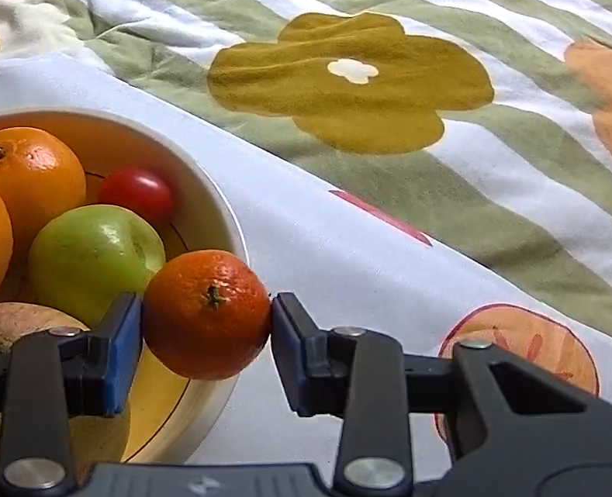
Q1. The surface at (420, 346) farther than the mandarin near (207, 312) by?
A1. 4.4 inches.

Q2. Please estimate how far the mandarin near (207, 312) lies from the surface at (383, 69).
A2. 20.7 inches.

Q3. For my depth test, please say which of the surface at (383, 69) and the surface at (25, 112) is the farther object.
A3. The surface at (383, 69).

